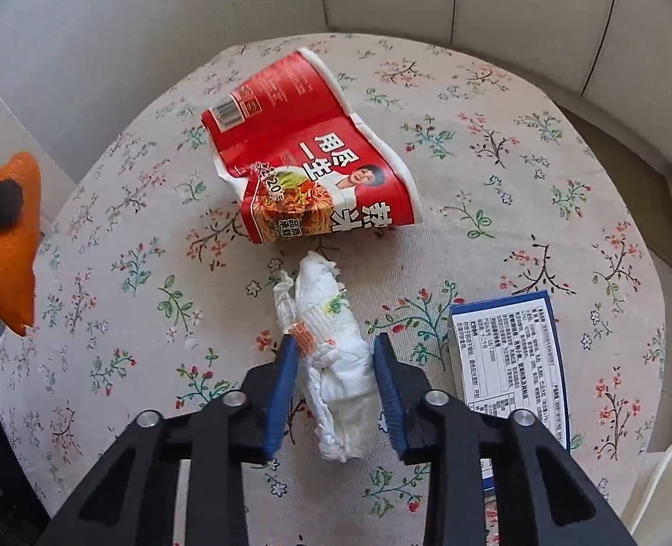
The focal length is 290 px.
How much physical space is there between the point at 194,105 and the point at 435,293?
0.984 feet

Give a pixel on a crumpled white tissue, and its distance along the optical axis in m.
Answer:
(330,338), 0.121 m

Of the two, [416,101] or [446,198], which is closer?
[446,198]

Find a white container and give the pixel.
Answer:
(665,485)

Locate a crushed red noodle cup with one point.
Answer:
(308, 162)

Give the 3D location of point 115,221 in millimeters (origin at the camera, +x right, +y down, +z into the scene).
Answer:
(-197, -46, 205)

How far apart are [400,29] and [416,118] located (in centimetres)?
74.4

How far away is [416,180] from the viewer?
17.7 centimetres

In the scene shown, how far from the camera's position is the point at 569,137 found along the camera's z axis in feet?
0.595

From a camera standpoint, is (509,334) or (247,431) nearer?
(247,431)

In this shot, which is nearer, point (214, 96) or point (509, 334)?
point (509, 334)

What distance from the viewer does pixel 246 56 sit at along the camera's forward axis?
0.964ft

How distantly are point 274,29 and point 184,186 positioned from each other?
66.0 centimetres

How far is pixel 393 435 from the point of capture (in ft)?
0.238

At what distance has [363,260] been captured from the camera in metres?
0.162

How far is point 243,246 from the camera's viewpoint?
17.6cm

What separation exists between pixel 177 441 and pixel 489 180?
21.4 cm

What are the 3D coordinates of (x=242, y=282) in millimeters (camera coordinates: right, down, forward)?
(-55, 5, 166)

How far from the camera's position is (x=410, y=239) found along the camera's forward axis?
0.535 ft

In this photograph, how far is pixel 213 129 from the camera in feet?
0.456
